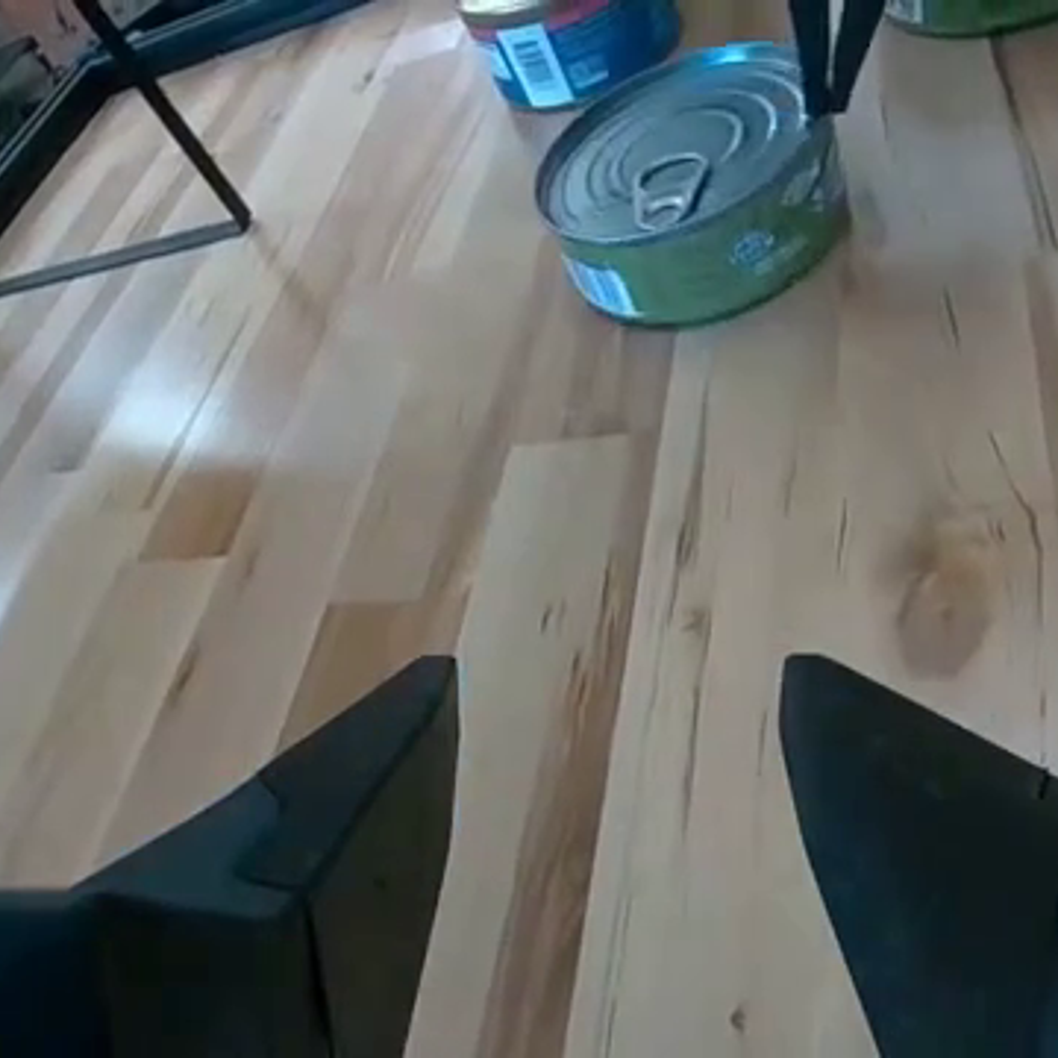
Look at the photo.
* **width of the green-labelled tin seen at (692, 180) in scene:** 7cm.
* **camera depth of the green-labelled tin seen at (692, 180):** 25cm.
